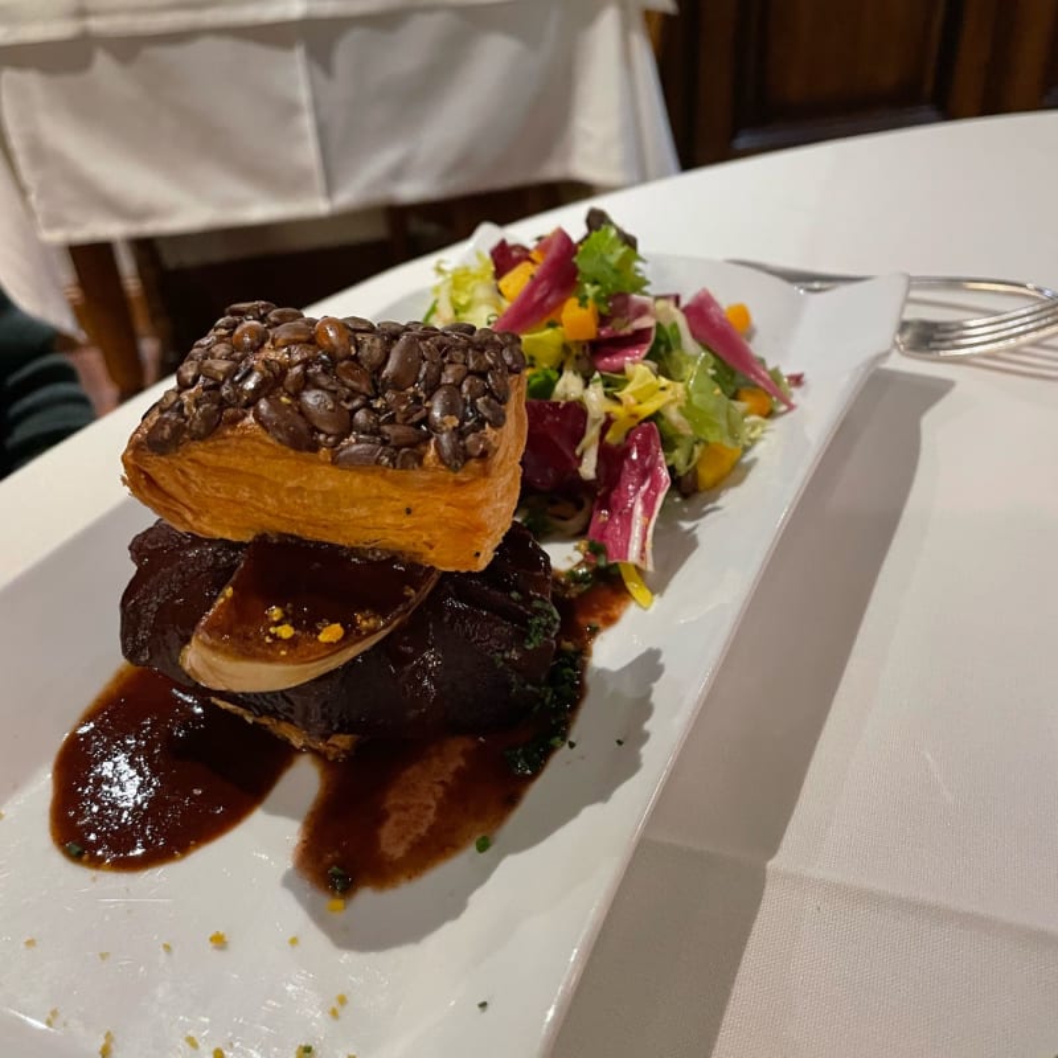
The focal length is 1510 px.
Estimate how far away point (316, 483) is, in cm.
30.4
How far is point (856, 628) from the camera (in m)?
0.350
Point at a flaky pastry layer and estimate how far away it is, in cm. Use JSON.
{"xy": [336, 495], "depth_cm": 30.5}
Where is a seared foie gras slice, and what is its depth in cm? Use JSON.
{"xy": [299, 615], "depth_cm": 31.1}
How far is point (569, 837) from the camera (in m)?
0.295
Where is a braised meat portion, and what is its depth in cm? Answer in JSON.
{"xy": [392, 677], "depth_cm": 32.5}
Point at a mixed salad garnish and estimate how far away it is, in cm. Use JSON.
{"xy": [614, 384], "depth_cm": 41.4}
